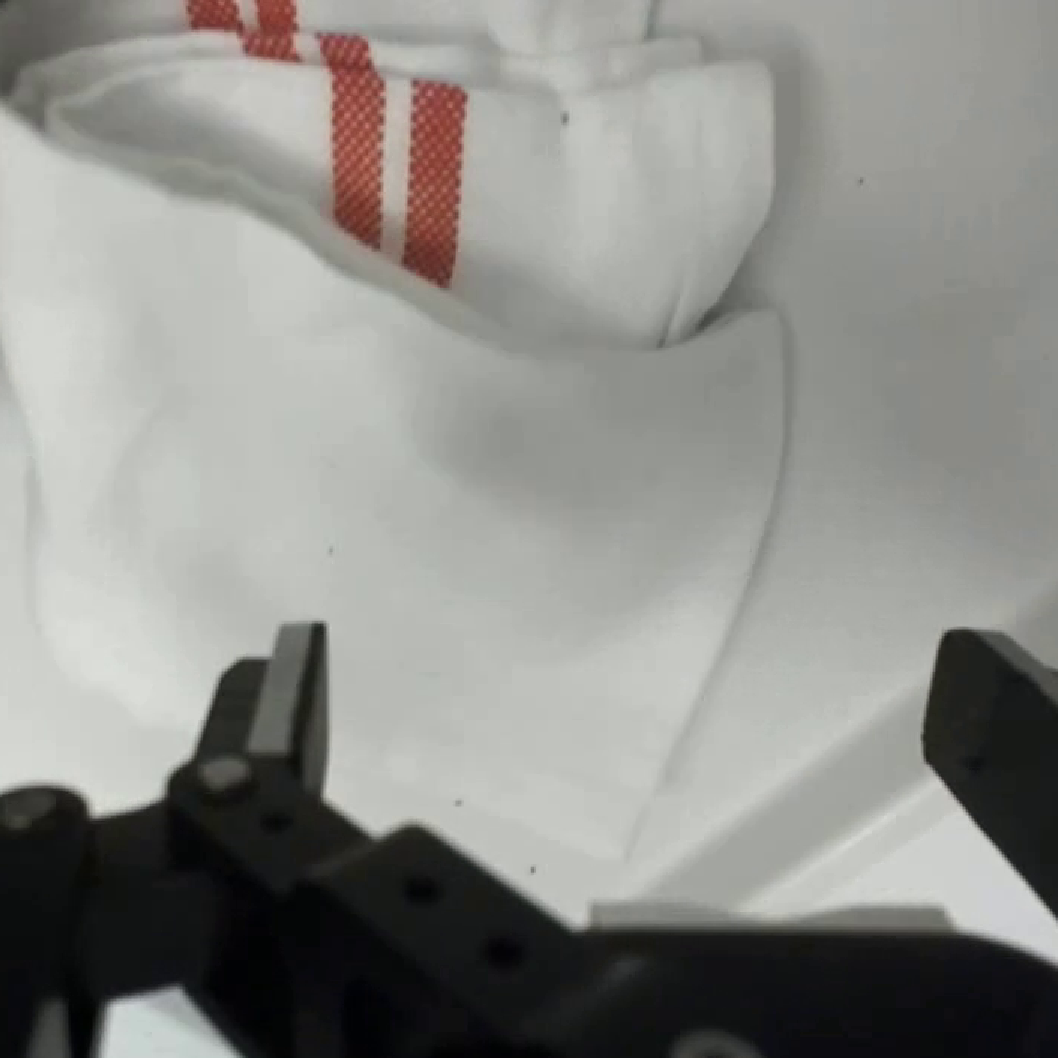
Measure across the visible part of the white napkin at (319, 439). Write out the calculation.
Physical span ≈ 16.4 cm
Edge pixels: (30, 432), (779, 452)
Span in the image = √((779 − 30)² + (452 − 432)²) = 749 px
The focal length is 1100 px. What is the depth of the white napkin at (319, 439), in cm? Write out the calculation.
Distance = focal length × physical span / span in the image = 1100 × 16.4 / 749 = 24.1 cm
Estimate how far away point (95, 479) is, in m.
0.235
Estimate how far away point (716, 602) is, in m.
0.272
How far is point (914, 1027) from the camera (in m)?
0.086
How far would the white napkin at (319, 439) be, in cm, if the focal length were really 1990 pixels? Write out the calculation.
Distance = focal length × physical span / span in the image = 1990 × 16.4 / 749 = 43.6 cm
